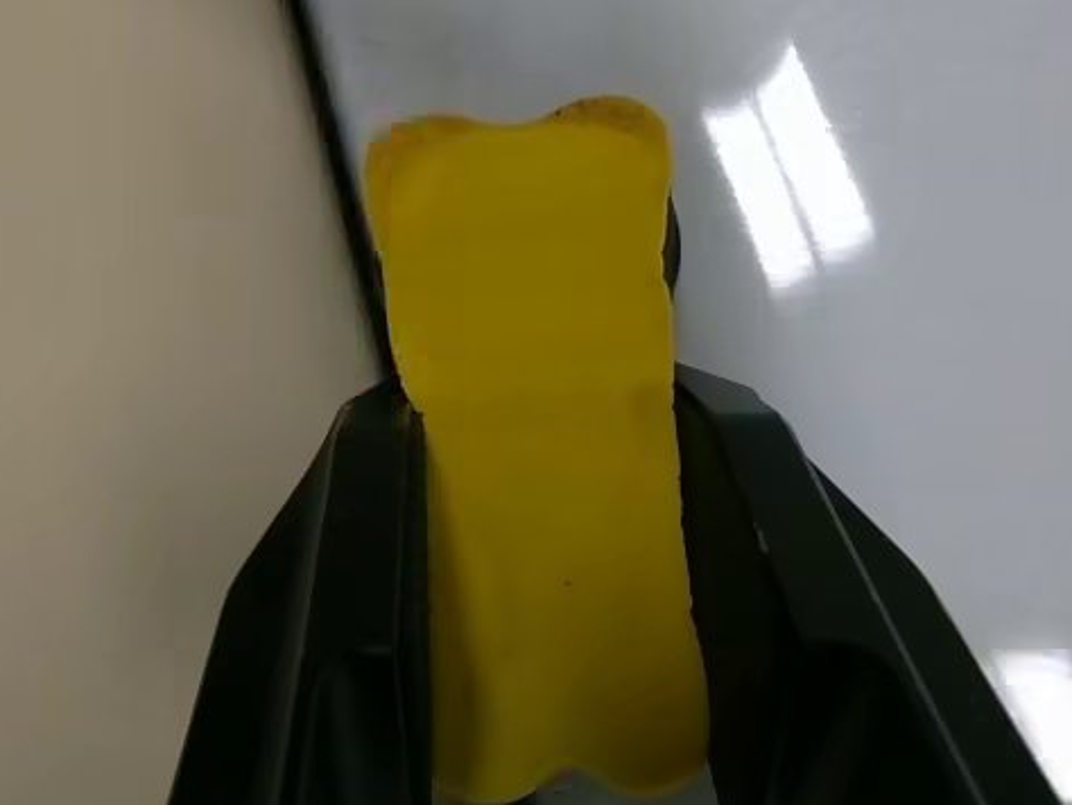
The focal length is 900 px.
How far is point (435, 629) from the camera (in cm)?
8.0
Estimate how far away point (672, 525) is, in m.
0.080
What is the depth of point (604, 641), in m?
0.079
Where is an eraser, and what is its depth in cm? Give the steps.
Location: (530, 349)
Endpoints: (514, 124), (561, 771)
Apparent span = √((561 − 514)² + (771 − 124)²) = 649 px
Actual span ≈ 6.2 cm
Distance from the camera = focal length × actual span ÷ apparent span = 900 × 6.2 ÷ 649 = 8.6 cm
